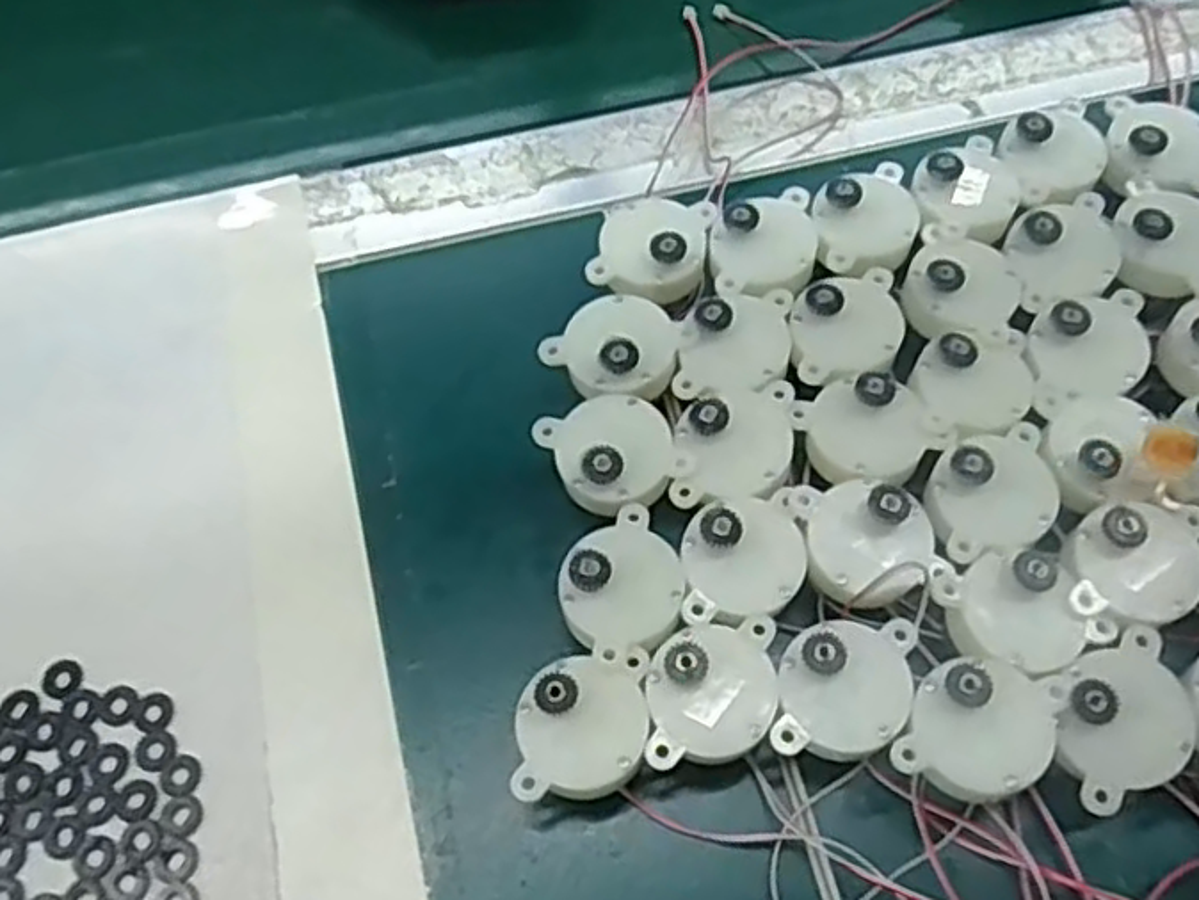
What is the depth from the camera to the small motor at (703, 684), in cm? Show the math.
Opposite edges: (711, 623), (711, 764)
True span parallel to the image plane ≈ 3.6 cm
Span in the image = 764 − 623 = 141 px
Focal length ≈ 1050 px
Depth = focal length × true span / span in the image = 1050 × 3.6 / 141 = 26.8 cm
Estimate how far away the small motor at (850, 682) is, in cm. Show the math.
Opposite edges: (778, 691), (914, 691)
True span parallel to the image plane ≈ 3.4 cm
Span in the image = 914 − 778 = 136 px
Depth = focal length × true span / span in the image = 1050 × 3.4 / 136 = 26.2 cm
